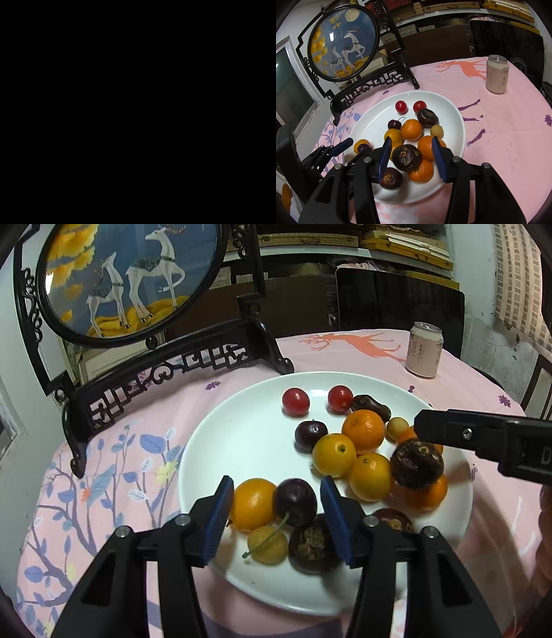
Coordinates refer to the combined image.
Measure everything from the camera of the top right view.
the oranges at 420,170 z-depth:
12.8 cm.
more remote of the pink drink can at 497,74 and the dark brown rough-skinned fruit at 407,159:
The pink drink can.
